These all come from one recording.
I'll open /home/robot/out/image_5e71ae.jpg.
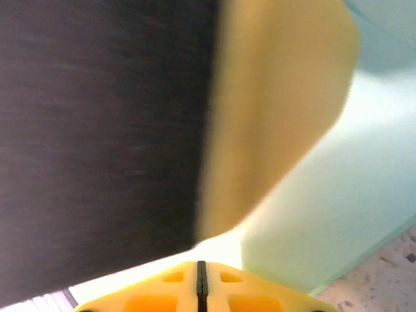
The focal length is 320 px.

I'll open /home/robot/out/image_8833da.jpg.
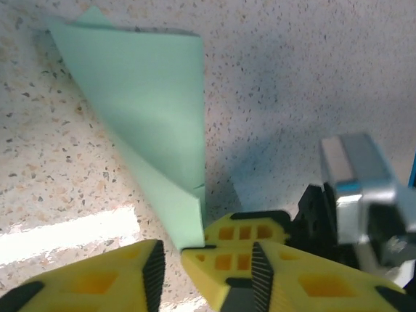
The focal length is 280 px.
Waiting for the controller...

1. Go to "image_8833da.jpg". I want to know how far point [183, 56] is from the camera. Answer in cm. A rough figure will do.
roughly 17 centimeters
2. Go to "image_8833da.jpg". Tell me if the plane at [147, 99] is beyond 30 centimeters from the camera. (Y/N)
N
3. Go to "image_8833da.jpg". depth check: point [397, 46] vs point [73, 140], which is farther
point [397, 46]
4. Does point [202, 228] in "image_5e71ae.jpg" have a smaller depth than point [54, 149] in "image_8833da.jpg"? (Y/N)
Y
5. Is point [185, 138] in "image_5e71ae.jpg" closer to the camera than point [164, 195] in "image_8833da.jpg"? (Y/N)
Y
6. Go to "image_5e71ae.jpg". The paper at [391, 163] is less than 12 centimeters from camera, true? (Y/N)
Y
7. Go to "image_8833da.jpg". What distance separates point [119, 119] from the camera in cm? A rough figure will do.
roughly 15 centimeters
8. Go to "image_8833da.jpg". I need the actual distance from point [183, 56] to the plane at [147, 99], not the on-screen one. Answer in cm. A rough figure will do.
roughly 4 centimeters
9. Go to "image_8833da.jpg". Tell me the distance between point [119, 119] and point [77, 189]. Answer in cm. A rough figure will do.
roughly 4 centimeters
